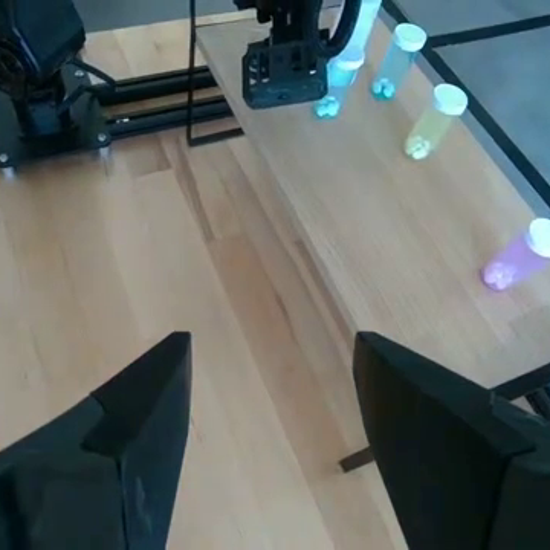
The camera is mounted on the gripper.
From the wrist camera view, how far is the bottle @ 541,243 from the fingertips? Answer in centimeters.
28.1
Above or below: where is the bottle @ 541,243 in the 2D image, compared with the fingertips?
above
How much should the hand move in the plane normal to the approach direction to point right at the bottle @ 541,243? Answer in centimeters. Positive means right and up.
19.3, -3.7
